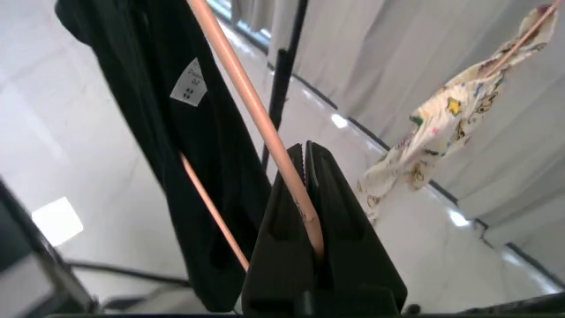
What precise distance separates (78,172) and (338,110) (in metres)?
1.317

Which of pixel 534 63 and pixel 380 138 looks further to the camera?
pixel 380 138

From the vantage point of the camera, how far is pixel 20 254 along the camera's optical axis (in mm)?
312

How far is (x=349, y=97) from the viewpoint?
1.565 m

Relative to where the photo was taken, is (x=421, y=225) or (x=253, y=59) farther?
(x=253, y=59)

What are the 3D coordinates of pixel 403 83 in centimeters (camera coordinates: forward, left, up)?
(135.9, -58.4, 36.3)

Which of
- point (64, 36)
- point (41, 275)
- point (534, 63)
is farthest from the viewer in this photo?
point (64, 36)

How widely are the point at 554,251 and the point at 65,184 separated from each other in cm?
207.1

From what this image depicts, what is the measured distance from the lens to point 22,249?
316 millimetres

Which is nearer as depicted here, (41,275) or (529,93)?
(41,275)

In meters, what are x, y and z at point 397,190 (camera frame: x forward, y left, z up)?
(1.448, -0.594, -0.158)

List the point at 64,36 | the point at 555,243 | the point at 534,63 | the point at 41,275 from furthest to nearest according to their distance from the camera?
1. the point at 64,36
2. the point at 555,243
3. the point at 534,63
4. the point at 41,275

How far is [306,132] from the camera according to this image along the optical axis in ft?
5.139

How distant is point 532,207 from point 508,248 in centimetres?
29.3

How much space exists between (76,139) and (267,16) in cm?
122.8

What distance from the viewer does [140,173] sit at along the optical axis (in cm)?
125.1

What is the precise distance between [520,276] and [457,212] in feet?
1.182

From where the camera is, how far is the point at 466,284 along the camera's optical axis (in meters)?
1.210

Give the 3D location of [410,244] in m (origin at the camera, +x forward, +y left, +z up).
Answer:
(1.275, -0.585, -0.381)

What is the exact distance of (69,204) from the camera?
1112 mm

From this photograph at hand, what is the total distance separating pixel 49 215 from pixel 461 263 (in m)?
1.719

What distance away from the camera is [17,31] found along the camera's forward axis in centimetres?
160.6

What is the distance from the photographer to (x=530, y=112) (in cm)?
103.7
